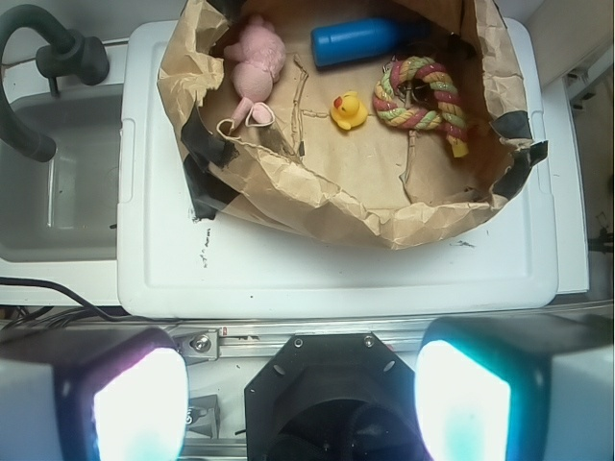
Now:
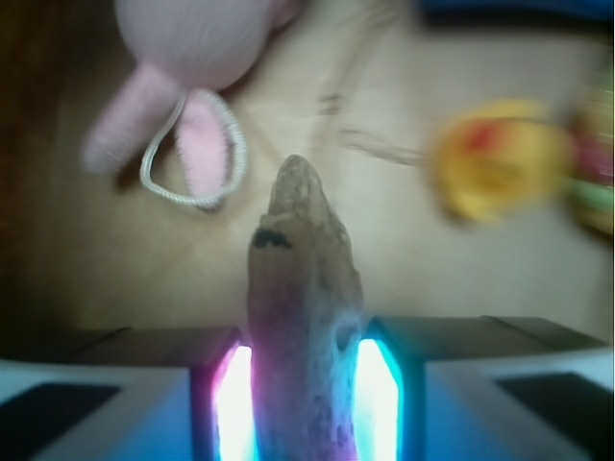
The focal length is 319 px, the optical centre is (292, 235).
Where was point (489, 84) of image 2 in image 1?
[346, 87]
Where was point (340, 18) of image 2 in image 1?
[294, 75]
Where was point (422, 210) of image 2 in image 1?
[331, 130]
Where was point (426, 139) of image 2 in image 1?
[328, 108]
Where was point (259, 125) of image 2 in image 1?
[274, 112]
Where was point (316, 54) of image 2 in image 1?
[288, 88]
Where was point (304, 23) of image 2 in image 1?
[283, 79]
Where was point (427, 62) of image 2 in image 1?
[324, 84]
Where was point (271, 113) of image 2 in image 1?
[277, 108]
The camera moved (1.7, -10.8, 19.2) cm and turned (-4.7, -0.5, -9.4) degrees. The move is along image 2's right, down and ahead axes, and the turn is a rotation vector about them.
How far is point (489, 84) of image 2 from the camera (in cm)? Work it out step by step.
In image 1: (346, 87)
Lens distortion: too large to triangulate
Estimated depth ≈ 9.5 cm
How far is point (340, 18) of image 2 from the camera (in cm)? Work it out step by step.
In image 1: (294, 75)
Lens distortion: too large to triangulate
Estimated depth ≈ 9.5 cm
